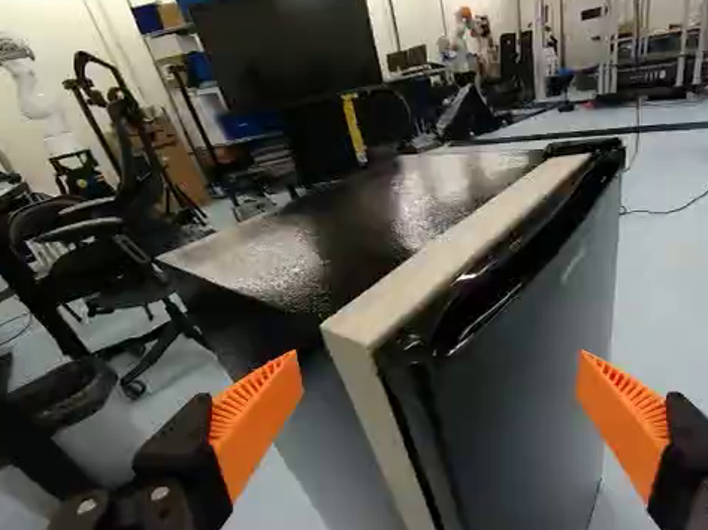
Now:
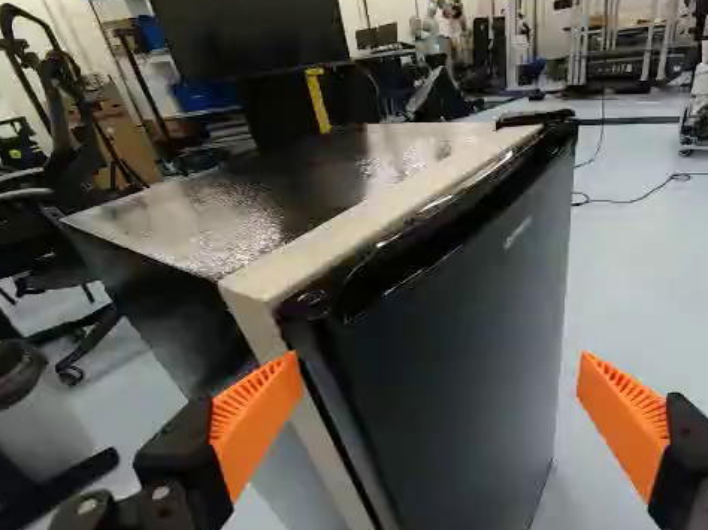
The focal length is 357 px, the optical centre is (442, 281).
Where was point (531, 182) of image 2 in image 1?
[585, 215]
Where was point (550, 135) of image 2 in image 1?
[600, 164]
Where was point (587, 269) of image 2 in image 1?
[628, 283]
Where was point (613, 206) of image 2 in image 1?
[653, 217]
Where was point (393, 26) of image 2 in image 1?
[422, 47]
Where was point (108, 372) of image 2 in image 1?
[168, 385]
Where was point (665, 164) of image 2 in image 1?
[707, 172]
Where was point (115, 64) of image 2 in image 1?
[168, 97]
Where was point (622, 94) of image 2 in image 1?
[656, 101]
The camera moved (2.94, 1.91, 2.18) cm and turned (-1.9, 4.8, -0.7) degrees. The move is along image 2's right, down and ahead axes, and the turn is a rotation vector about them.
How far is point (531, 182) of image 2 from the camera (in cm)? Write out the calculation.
Same point in image 1: (585, 215)
Lens distortion: small
Corrected for the turn = (585, 215) rotated by (1.9, -4.8, 0.7) degrees = (553, 206)
Disparity in y = 206 - 182 = 24 px
Pixels from centre = 206 - 281 = -75 px
Depth = (focal length * move down - pixels from centre * move ahead) / disparity = (357 * 1.91 - (-75) * 2.18) / 24 = (681.87 - (-163.5)) / 24 = 845.37 / 24 = 35.2 cm
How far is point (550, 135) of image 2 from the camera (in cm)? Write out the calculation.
Same point in image 1: (600, 164)
Lens distortion: small
Corrected for the turn = (600, 164) rotated by (1.9, -4.8, 0.7) degrees = (568, 157)
Disparity in y = 157 - 135 = 22 px
Pixels from centre = 157 - 281 = -124 px
Depth = (focal length * move down - pixels from centre * move ahead) / disparity = (357 * 1.91 - (-124) * 2.18) / 22 = (681.87 - (-270.32)) / 22 = 952.19 / 22 = 43.3 cm
